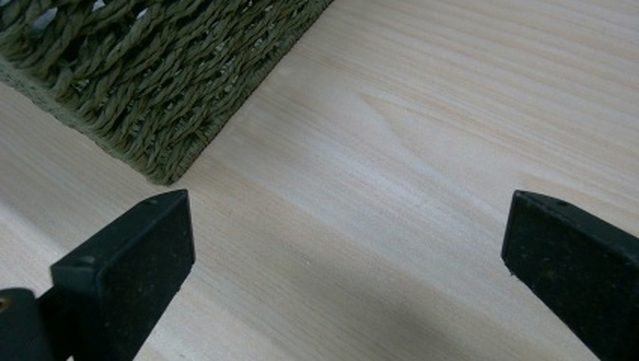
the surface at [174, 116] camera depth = 0.14 meters
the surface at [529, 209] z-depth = 0.08 meters
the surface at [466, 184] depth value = 0.15 meters
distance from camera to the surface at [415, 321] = 0.13 meters
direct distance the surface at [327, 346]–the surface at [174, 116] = 0.12 meters
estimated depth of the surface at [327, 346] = 0.13 meters
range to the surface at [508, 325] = 0.13 meters
